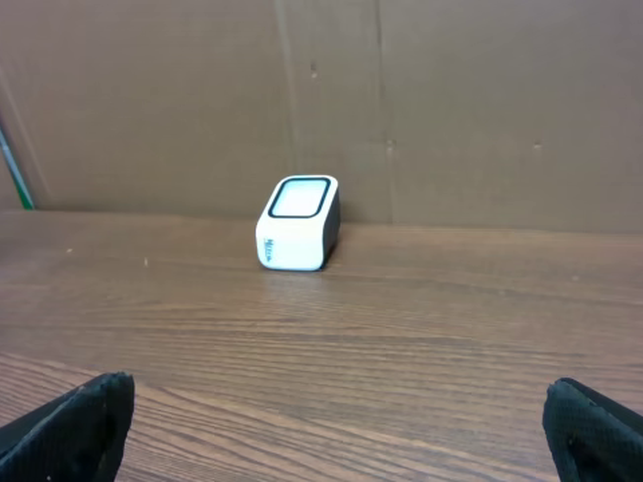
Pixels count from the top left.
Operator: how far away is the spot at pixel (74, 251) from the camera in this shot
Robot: about 71.7 cm
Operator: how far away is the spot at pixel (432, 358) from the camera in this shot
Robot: about 37.8 cm
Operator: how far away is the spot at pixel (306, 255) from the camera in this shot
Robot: about 54.1 cm
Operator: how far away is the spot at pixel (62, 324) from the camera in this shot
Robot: about 50.8 cm
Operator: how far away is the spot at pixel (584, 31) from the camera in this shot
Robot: about 46.5 cm
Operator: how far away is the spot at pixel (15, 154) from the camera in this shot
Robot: about 98.4 cm
